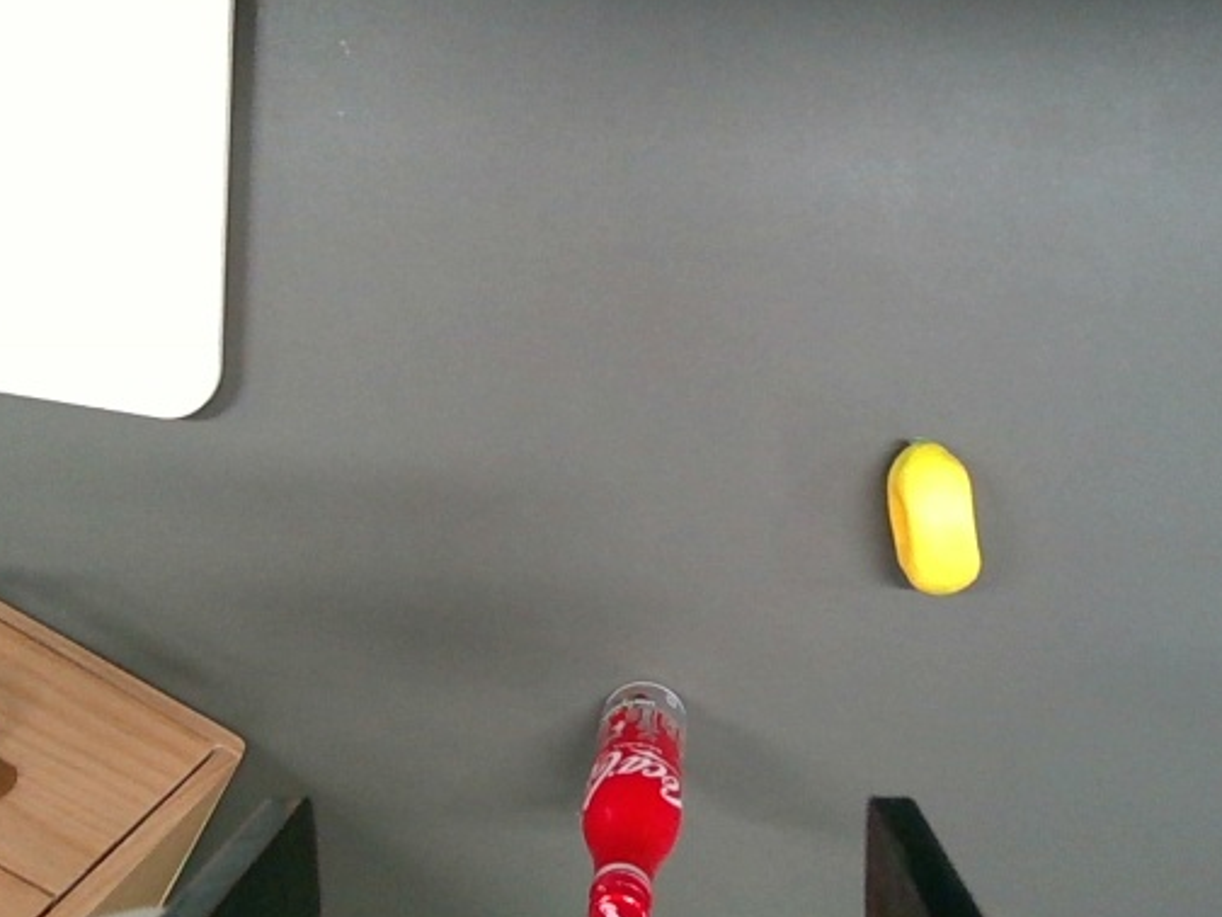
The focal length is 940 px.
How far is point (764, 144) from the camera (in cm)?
50.2
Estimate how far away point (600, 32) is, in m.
0.491
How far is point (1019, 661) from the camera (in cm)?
57.2
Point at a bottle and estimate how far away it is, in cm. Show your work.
Location: (631, 816)
Edges: (582, 810), (679, 815)
Size in the image = sqrt((679 - 582)**2 + (815 - 810)**2) = 97 px
Real size ~ 5.0 cm
Distance = focal length * real size / size in the image = 940 * 5.0 / 97 = 48.5 cm
